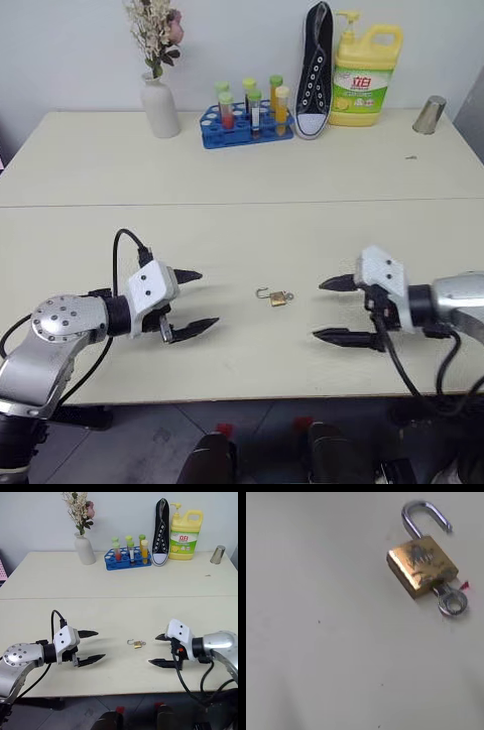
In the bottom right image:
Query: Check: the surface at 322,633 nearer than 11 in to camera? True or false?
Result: true
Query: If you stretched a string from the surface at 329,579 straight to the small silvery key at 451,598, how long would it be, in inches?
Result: approx. 2.2 in
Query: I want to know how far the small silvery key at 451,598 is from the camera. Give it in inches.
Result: approx. 7.4 in
